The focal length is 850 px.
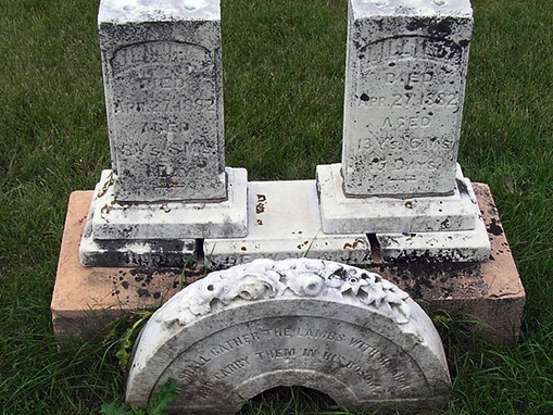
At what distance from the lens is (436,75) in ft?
9.67

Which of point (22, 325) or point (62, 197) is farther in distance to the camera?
point (62, 197)

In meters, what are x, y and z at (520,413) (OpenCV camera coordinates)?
(0.84, 0.71, 2.89)

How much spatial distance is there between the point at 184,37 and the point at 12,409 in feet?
4.64

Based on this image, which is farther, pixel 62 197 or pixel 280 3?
pixel 280 3

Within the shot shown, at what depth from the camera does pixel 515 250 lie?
3.60 m

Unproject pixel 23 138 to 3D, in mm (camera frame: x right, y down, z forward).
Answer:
(-1325, -361, 4481)

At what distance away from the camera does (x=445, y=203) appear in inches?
126

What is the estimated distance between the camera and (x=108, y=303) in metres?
3.08

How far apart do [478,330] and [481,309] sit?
0.09 m

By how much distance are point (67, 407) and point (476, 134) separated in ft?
8.40

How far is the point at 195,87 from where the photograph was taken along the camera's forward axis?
9.73ft

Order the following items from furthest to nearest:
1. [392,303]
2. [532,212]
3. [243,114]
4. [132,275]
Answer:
[243,114], [532,212], [132,275], [392,303]

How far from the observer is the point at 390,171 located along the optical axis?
3182mm

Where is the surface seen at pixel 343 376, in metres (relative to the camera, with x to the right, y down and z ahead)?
(0.23, 0.57, 2.87)

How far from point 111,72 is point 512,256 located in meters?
1.68

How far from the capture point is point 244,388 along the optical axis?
2.90 metres

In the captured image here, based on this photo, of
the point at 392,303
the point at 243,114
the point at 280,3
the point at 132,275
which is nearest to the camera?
the point at 392,303

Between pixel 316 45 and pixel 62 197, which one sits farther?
pixel 316 45

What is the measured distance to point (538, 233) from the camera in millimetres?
3675

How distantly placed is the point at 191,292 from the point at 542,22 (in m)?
3.83

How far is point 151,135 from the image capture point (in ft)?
10.1

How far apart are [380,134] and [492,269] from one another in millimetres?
682
